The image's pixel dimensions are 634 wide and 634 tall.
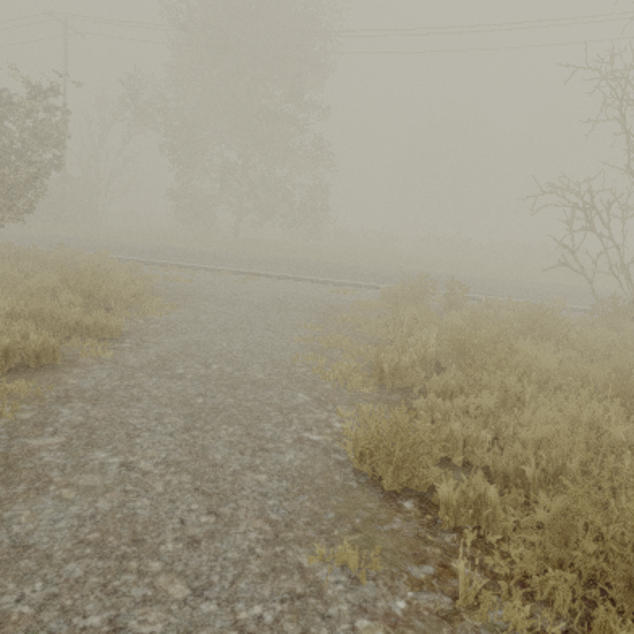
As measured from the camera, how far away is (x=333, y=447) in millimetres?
4287

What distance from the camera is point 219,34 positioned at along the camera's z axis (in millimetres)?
26204

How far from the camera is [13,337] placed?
5623 mm

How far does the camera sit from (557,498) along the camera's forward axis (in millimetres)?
2790

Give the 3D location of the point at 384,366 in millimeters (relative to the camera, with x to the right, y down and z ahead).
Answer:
(760, 567, 5844)

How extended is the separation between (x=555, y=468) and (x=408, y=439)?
110 centimetres

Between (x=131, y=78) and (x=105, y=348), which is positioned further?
(x=131, y=78)

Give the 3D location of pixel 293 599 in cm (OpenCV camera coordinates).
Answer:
(-12, 139, 249)

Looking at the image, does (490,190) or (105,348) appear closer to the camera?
(105,348)

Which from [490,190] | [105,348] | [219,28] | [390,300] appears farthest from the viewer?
[490,190]

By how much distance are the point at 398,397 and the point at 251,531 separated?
9.95 ft

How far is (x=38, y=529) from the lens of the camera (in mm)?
2885

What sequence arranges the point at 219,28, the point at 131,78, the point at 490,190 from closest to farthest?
1. the point at 219,28
2. the point at 131,78
3. the point at 490,190

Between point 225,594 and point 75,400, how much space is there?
3.08 metres

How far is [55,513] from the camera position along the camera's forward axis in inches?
120

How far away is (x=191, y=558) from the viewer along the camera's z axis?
2736 mm

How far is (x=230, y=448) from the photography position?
4107mm

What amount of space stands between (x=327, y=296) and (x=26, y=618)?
1005 centimetres

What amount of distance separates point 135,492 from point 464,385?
3.21 metres

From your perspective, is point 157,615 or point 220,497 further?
point 220,497

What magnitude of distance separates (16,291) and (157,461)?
5371 millimetres

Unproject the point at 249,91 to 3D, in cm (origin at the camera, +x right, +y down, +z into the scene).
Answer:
(-336, -1124, 2632)

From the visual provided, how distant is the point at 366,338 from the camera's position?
8.68 m
